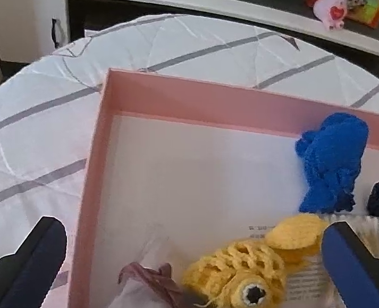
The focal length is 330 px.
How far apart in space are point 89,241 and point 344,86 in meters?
0.416

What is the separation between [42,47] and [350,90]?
0.994 meters

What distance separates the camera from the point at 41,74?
1.126ft

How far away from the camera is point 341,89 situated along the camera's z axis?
1.496 ft

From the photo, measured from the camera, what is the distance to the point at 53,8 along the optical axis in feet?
2.968

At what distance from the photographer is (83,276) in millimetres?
227

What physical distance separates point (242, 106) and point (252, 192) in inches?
3.34

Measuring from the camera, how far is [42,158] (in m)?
0.287

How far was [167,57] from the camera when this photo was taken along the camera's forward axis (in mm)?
399

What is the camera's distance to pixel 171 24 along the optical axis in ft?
1.440

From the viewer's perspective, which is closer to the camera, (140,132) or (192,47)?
(140,132)

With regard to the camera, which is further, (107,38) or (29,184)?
(107,38)

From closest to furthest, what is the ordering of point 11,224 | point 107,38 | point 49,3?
point 11,224 → point 107,38 → point 49,3

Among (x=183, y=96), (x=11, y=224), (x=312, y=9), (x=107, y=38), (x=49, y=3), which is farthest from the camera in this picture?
(x=312, y=9)

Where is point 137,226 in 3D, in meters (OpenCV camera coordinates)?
(-0.043, 0.061, 0.271)

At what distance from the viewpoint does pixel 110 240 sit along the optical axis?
10.24 inches

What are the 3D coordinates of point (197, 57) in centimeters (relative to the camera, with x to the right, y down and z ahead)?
(0.9, -12.2, 41.1)

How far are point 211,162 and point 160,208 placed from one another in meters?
0.070

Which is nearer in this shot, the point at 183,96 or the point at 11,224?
the point at 11,224

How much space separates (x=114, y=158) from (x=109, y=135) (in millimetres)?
24

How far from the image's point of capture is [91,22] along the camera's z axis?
1.027 meters

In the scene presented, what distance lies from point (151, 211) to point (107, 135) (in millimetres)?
81

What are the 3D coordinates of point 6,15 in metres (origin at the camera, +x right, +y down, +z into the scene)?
(-0.613, -0.449, 0.919)
